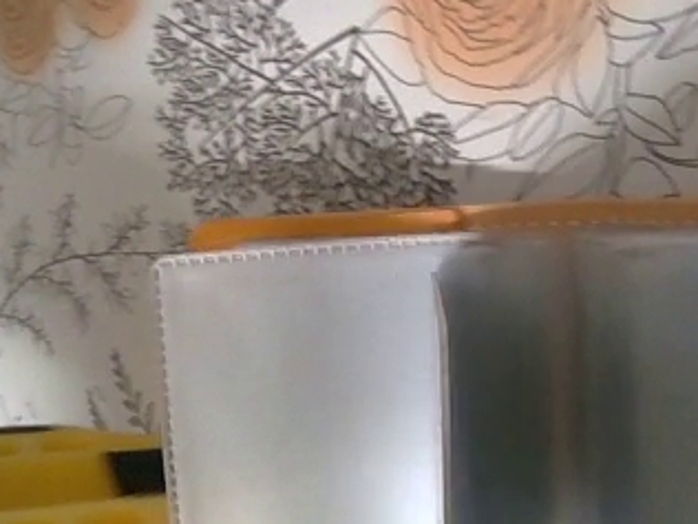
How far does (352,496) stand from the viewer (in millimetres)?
138

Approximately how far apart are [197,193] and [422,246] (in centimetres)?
7.3

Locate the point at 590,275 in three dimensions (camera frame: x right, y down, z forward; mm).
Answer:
(33, 2, 114)

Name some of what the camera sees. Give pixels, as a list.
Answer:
- thin sheet [445,458]

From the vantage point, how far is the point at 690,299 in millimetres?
104

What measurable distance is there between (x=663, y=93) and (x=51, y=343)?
0.19m

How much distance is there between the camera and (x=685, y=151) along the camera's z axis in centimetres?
10.8

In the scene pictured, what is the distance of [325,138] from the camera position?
15.6 cm

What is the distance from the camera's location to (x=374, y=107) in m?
0.15

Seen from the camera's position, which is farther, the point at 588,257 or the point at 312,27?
the point at 312,27

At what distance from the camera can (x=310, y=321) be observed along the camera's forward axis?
0.14 metres

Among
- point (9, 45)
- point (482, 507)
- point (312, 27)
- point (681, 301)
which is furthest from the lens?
point (9, 45)

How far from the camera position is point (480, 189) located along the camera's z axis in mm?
132

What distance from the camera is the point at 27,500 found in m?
0.17

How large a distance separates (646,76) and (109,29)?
13.1 cm

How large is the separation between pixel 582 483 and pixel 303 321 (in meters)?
0.05

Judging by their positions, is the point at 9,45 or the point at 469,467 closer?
the point at 469,467

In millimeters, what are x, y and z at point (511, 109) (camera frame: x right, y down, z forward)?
(24, -22, 127)
